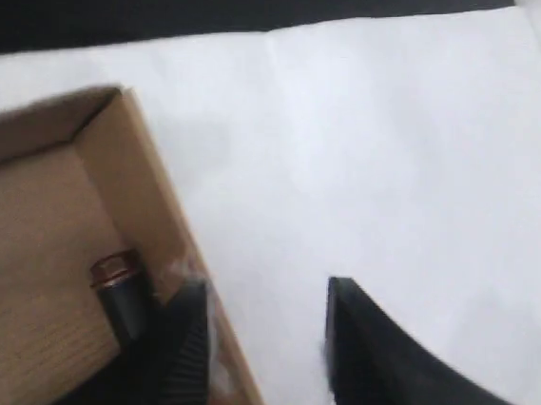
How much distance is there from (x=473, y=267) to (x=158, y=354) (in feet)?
1.237

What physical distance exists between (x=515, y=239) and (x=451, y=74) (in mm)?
169

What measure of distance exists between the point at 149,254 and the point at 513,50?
48.8 centimetres

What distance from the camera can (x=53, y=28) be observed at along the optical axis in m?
0.277

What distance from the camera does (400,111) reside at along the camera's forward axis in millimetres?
418

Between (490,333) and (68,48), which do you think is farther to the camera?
(490,333)

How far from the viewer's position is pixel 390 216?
37.8 cm

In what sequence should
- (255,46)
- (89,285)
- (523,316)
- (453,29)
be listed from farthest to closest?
(453,29)
(523,316)
(255,46)
(89,285)

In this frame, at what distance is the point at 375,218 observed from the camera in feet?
1.212

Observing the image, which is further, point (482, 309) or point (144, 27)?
point (482, 309)

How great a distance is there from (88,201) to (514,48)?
50.0 centimetres

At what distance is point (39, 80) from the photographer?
10.64 inches

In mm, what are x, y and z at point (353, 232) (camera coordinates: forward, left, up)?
(356, -63, -23)

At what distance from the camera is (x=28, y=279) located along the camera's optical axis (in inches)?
9.69

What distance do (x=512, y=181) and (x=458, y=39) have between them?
0.514 feet

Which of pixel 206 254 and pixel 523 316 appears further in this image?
pixel 523 316

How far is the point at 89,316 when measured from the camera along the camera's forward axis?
0.255 meters

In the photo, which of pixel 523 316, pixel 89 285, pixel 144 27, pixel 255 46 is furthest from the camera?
pixel 523 316

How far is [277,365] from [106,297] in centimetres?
11.6

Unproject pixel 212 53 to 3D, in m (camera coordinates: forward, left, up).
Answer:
(0.335, 0.042, 0.109)

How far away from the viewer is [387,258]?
364mm

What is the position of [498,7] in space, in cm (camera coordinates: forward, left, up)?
(54.0, -26.2, 22.5)

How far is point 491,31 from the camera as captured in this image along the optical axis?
522 mm
